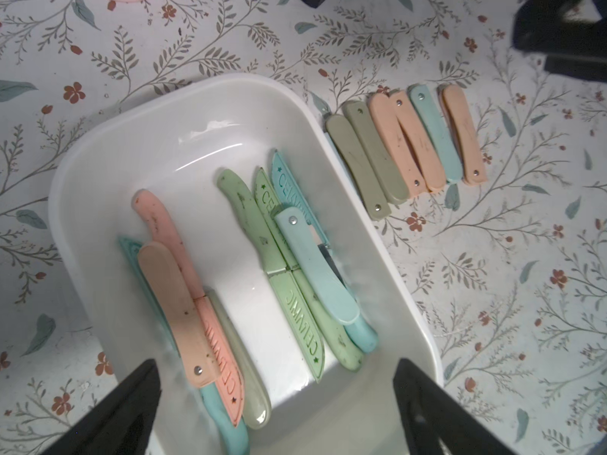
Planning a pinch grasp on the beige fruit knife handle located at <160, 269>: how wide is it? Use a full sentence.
To grasp the beige fruit knife handle located at <160, 269>, the gripper must open about 2.0 cm.
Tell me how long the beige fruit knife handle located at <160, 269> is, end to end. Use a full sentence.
The actual length of the beige fruit knife handle located at <160, 269> is close to 10.0 cm.
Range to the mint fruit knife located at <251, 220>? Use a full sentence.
The mint fruit knife located at <251, 220> has a depth from the camera of 20.5 cm.
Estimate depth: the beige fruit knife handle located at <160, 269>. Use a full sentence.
Seen from the camera, the beige fruit knife handle located at <160, 269> lies at a depth of 18.2 cm.
